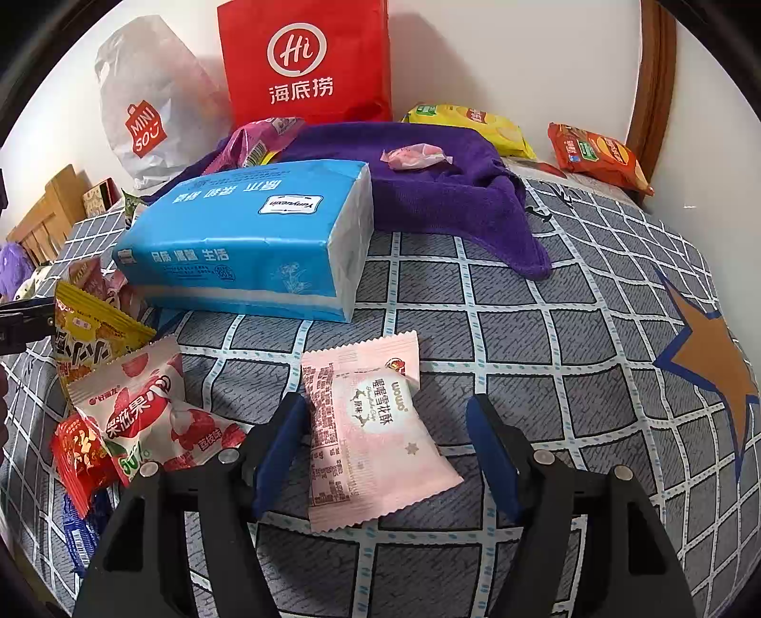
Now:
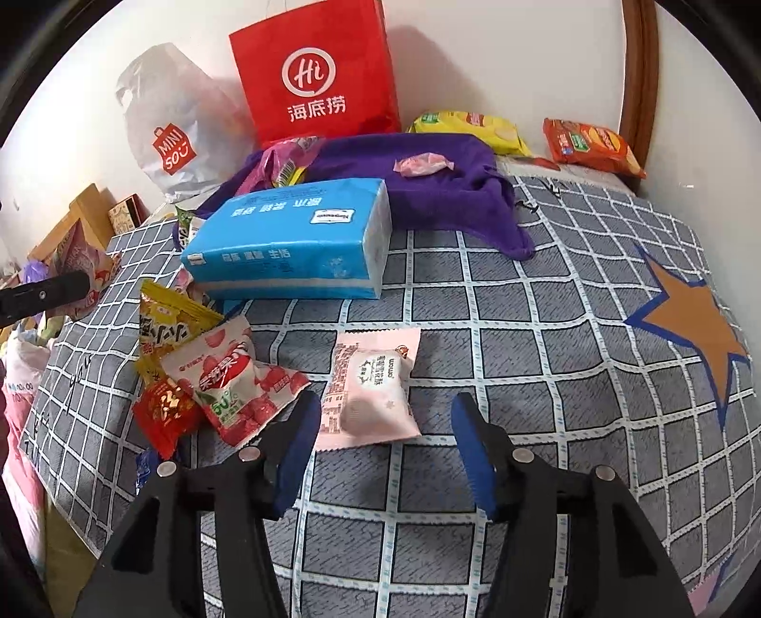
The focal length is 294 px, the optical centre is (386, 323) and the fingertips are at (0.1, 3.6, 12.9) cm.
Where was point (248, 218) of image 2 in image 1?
[191, 205]
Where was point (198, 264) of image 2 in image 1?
[129, 263]
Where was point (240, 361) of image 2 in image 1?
[155, 405]
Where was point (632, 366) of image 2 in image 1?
[662, 421]
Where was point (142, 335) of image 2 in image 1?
[58, 353]
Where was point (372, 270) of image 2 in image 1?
[340, 283]
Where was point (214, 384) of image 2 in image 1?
[123, 432]
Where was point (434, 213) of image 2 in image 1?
[428, 212]
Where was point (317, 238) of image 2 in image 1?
[264, 234]
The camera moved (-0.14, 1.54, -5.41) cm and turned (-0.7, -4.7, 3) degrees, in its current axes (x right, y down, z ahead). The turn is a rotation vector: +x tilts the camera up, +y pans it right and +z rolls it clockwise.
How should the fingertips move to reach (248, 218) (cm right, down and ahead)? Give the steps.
Match in image 1: (191, 205)
Lens distortion: too large to triangulate
Estimated depth ≈ 19.0 cm
Right of the camera ≈ -10.2 cm
Down from the camera ≈ -7.8 cm
From the fingertips = (right, down, depth) − fingertips = (-10.2, -7.8, 19.0) − (0.1, 3.6, 12.9) = (-10.3, -11.4, 6.1) cm
Would closing now pinch that exact spot? no
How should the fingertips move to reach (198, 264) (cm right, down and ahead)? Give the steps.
Match in image 1: (129, 263)
Lens distortion: too large to triangulate
Estimated depth ≈ 18.9 cm
Right of the camera ≈ -14.5 cm
Down from the camera ≈ -4.6 cm
From the fingertips = (right, down, depth) − fingertips = (-14.5, -4.6, 18.9) − (0.1, 3.6, 12.9) = (-14.6, -8.2, 6.0) cm
Would closing now pinch that exact spot? no
